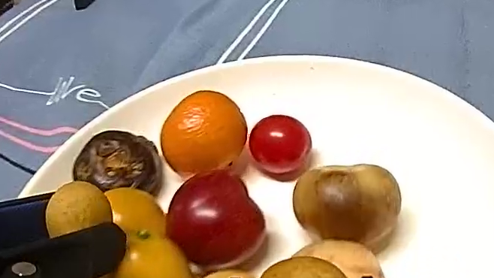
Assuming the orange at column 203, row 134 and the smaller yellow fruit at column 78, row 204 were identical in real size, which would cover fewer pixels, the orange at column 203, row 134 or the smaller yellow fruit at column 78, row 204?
The orange

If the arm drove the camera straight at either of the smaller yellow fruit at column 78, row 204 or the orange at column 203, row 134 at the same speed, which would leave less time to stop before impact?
The smaller yellow fruit

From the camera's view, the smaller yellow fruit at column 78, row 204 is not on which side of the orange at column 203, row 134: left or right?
Right

